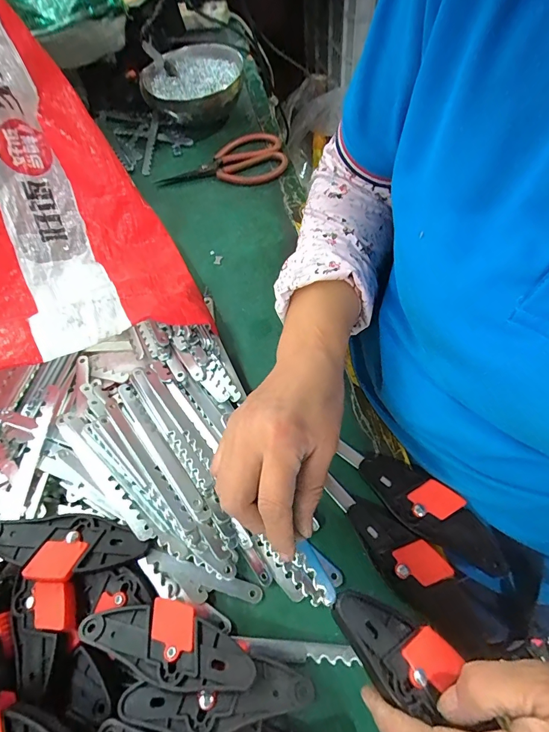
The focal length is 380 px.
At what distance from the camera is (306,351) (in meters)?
0.278

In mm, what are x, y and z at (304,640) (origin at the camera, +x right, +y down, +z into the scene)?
(23, 206, 283)

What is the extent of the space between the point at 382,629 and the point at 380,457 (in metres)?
0.142

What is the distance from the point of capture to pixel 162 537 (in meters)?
0.308

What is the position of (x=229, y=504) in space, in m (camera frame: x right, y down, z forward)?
(-0.028, 0.086, 0.234)

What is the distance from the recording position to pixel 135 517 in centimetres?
31.1

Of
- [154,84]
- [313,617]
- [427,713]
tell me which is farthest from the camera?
[154,84]

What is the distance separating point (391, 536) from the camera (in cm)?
30.5

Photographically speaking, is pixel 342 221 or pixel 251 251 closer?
pixel 342 221

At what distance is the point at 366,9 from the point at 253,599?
112.8cm

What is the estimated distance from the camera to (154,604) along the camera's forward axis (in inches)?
11.03

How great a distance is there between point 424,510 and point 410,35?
33.1 cm

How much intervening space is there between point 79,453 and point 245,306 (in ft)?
0.756

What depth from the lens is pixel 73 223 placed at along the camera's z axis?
0.421m

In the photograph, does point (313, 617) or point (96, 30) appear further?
point (96, 30)

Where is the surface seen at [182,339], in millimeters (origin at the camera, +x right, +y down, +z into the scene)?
(-97, -28, 398)

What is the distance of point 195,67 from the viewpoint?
1.675 feet

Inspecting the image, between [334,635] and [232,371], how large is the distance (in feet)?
0.782

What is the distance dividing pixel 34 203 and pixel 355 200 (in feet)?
1.078

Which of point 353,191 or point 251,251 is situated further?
point 251,251

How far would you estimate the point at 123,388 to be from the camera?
37.5 cm

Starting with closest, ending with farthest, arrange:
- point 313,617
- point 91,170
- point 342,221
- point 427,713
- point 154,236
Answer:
point 427,713 → point 313,617 → point 342,221 → point 91,170 → point 154,236

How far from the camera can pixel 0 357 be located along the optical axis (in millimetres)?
315
